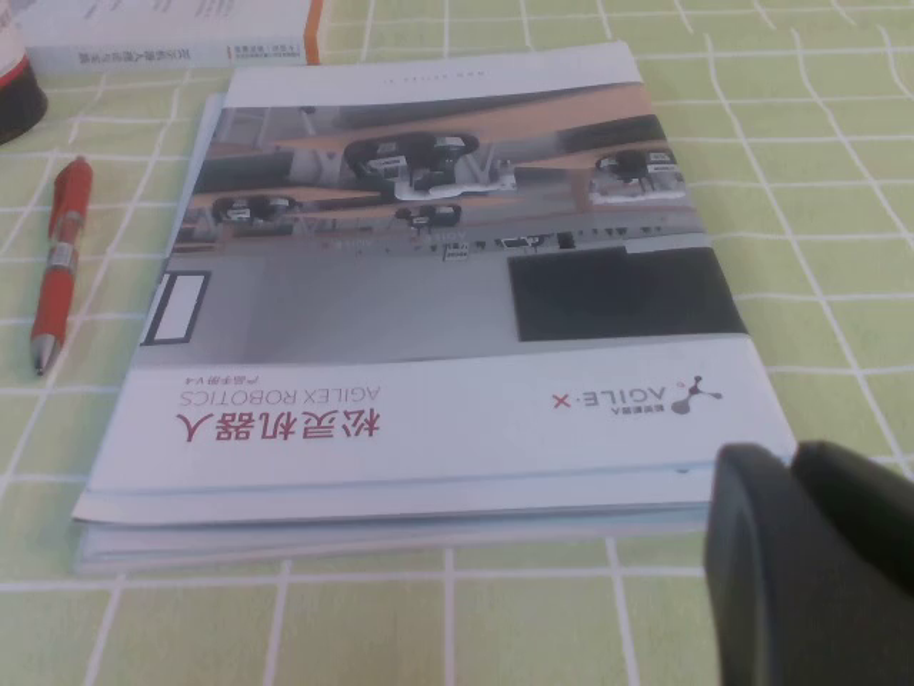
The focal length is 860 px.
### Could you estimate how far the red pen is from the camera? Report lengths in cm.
39.9

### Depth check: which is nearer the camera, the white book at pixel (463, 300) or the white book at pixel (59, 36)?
white book at pixel (463, 300)

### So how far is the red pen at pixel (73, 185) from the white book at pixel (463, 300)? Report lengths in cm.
20.2

